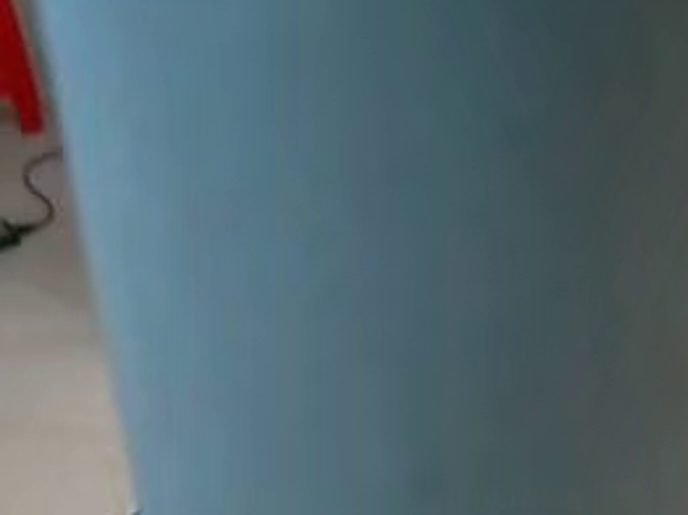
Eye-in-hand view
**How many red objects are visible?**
There is one red object, partly in view.

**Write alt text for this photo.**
A blurry blue-grey surface fills most of the view, with a pale floor, a dark cable and part of a red object at the left.

**does the surface at (366,269) sit further than 3 cm away from the lens
Return JSON.**
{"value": true}

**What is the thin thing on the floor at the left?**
A dark cable

